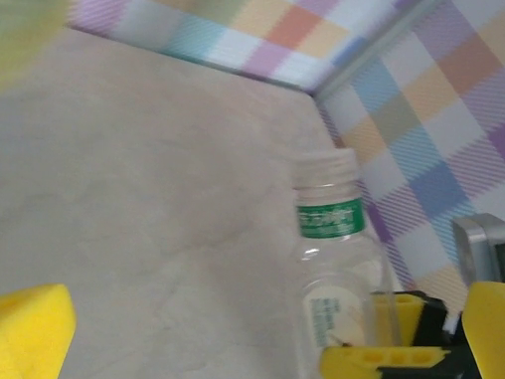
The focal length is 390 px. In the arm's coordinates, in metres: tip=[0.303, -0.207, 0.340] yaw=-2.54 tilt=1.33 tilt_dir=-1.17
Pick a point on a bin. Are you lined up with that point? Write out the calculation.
Bin: pixel (2, 5)
Spot straight below the gripper: below the image
Offset right in the image ≈ -0.093 m
Offset up in the image ≈ 0.092 m
Image right, in the arm's axes = (cos(yaw), sin(yaw)) = (cos(-2.54), sin(-2.54)) = (-0.824, -0.566)
Image up, in the arm's axes = (-sin(yaw), cos(yaw)) = (0.566, -0.824)
Move = offset right * image right + offset up * image up = -0.093 * (-0.824, -0.566) + 0.092 * (0.566, -0.824) = (0.129, -0.023) m
New position = tip + move = (0.303, -0.207) + (0.129, -0.023) = (0.432, -0.230) m
Length of the move = sqrt(0.129^2 + (-0.023)^2) = 0.131 m
Lined up (within 0.02 m)? 0.131 >= 0.02, so no
